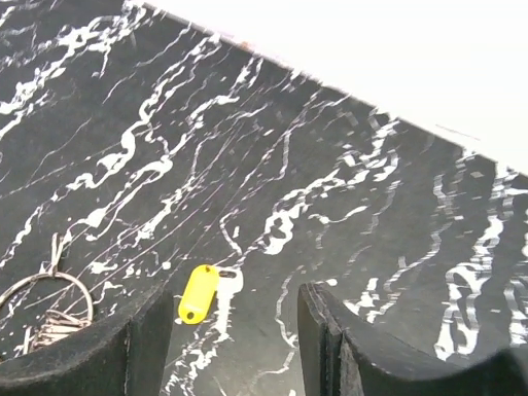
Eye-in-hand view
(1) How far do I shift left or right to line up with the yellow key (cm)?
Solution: left: 3.1
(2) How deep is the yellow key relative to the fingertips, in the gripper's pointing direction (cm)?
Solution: 10.4
